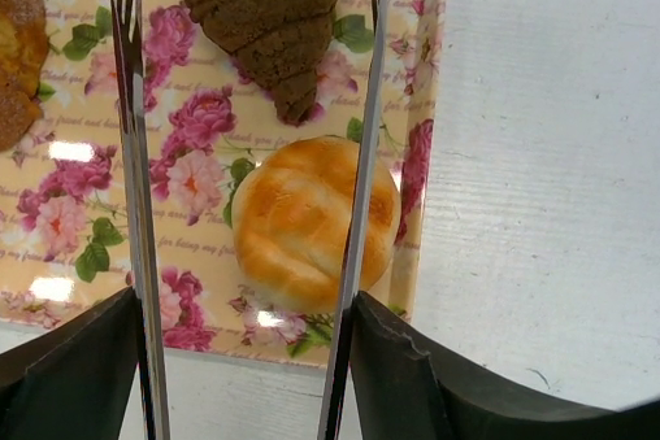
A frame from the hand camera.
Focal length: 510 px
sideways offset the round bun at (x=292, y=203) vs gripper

Looks like 0.017m to the right.

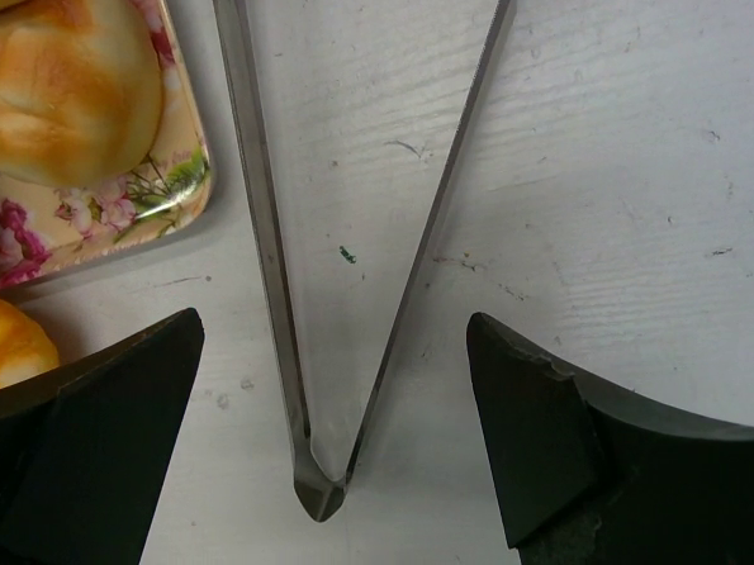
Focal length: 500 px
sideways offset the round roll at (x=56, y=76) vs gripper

Looks like 0.088m to the left.

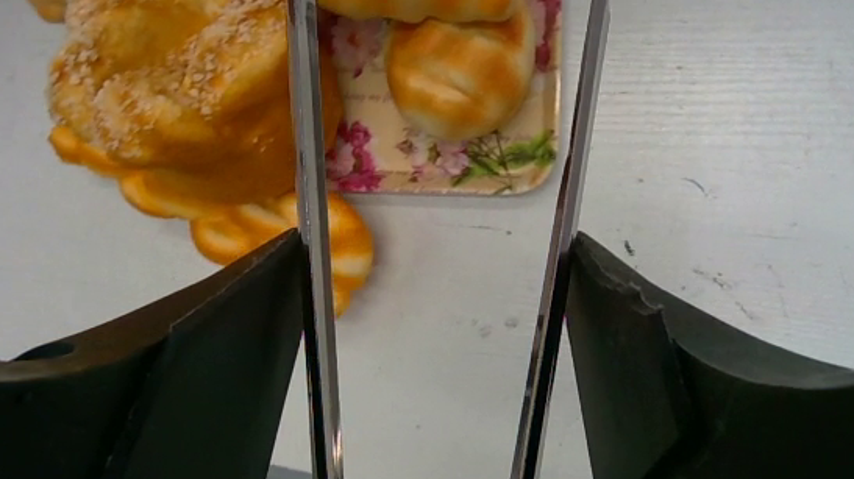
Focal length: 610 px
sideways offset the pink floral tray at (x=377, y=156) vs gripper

Looks like 0.043m to the left.

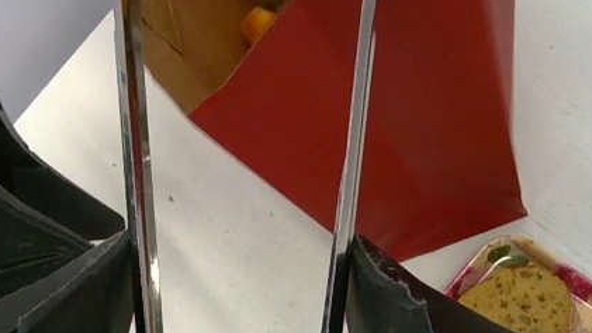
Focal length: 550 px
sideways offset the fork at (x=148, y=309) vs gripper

Looks like 0.022m to the left.

